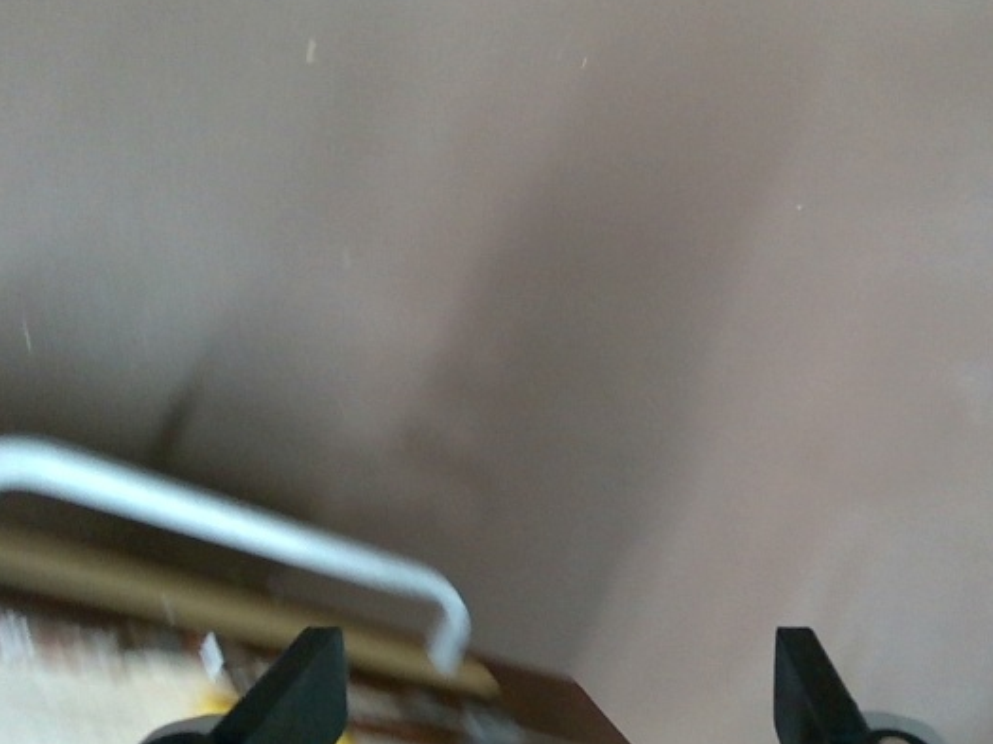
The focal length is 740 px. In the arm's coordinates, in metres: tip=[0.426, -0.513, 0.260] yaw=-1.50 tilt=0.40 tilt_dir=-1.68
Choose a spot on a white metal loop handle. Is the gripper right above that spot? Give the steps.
White metal loop handle: at (31, 472)
Spot straight below the gripper: (403, 425)
Gap right in the image ≈ -0.164 m
Gap up in the image ≈ 0.000 m
Image right, in the arm's axes = (cos(yaw), sin(yaw)) = (cos(-1.50), sin(-1.50)) = (0.071, -0.997)
Image up, in the arm's axes = (-sin(yaw), cos(yaw)) = (0.997, 0.071)
Move = gap right × image right + gap up × image up = -0.164 × (0.071, -0.997) + 0.000 × (0.997, 0.071) = (-0.012, 0.164) m
Target = tip + move = (0.426, -0.513) + (-0.012, 0.164) = (0.414, -0.349) m
Distance to move = √((-0.012)² + 0.164²) = 0.164 m
Lined up (within 0.02 m)? 0.164 ≥ 0.02, so no
